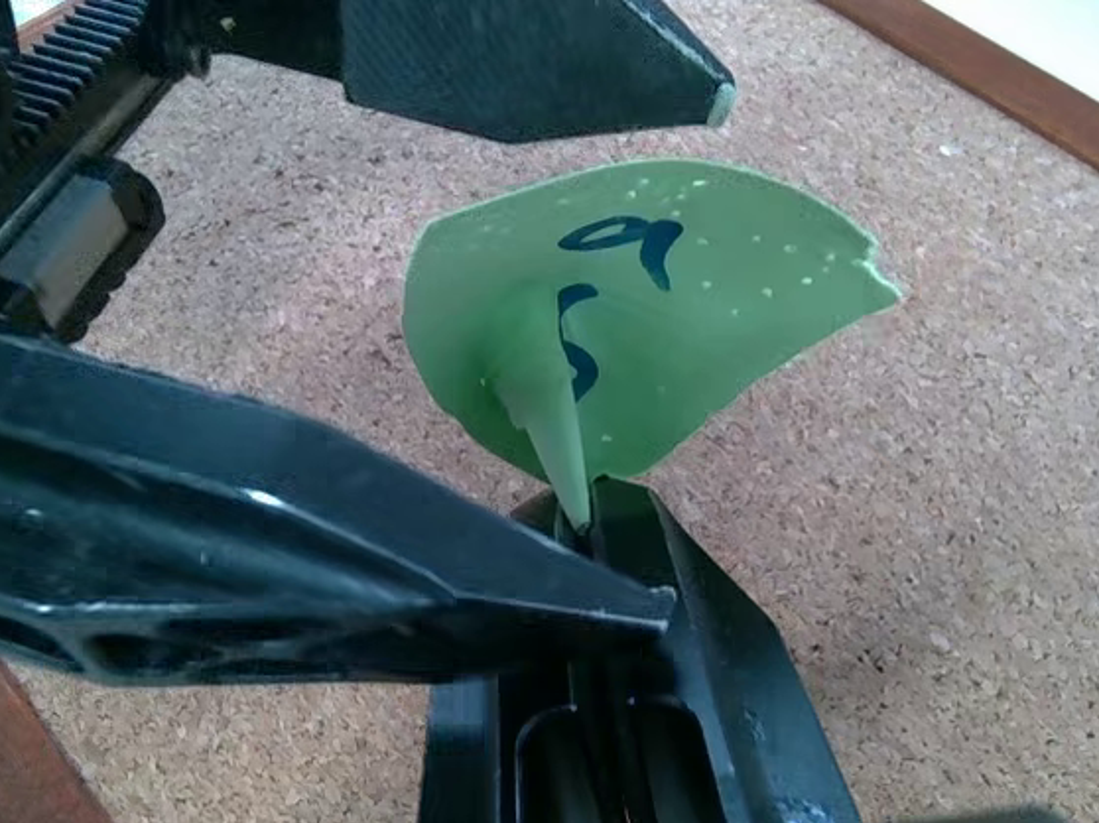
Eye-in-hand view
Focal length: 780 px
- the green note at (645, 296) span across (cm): 5
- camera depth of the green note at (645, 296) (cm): 10
